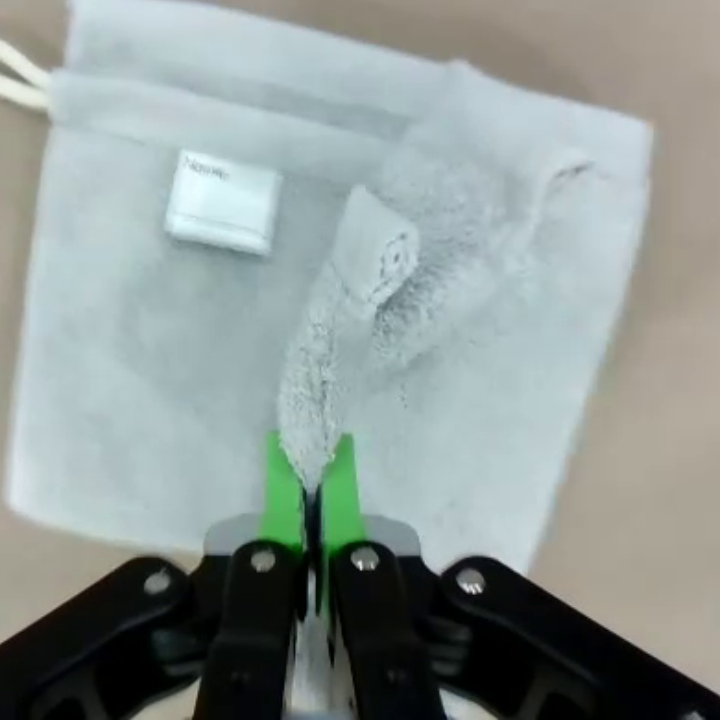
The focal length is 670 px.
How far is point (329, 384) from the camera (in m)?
0.14
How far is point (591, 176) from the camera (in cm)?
19.9
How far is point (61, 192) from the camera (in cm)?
20.2
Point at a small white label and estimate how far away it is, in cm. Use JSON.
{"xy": [224, 202], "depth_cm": 20.5}
